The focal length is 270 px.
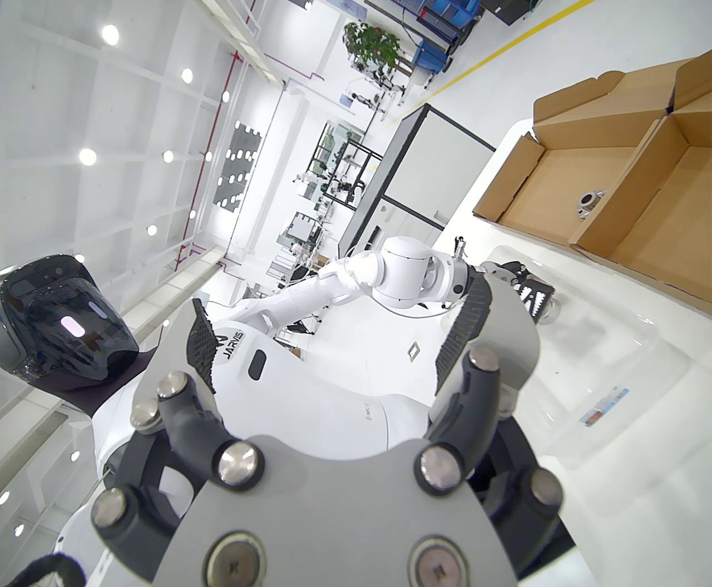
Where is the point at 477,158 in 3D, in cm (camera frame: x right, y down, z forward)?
(55.4, -51.8, 105.4)

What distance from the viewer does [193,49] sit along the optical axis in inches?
149.22

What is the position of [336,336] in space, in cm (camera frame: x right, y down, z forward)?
(-9.7, 81.6, 432.1)

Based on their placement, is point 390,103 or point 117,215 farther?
point 390,103

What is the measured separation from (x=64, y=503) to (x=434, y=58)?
8.716 metres

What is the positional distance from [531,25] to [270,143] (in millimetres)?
4703

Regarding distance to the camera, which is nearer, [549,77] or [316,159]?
[549,77]

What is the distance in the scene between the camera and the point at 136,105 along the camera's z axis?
3.397 metres

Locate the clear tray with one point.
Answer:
(622, 356)

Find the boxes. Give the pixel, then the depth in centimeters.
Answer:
(557, 171), 54.2 centimeters

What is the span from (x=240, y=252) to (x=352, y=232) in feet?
18.099

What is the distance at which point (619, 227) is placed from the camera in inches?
14.19

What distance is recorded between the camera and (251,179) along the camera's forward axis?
5.715 meters

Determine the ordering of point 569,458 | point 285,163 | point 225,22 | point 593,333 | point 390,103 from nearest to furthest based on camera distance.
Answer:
point 569,458, point 593,333, point 225,22, point 390,103, point 285,163

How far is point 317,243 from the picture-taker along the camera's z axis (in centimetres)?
445.5

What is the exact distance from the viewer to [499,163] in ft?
2.501

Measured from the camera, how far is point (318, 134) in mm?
5461

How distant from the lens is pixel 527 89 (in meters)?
1.938

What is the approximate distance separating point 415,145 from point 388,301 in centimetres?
84.2
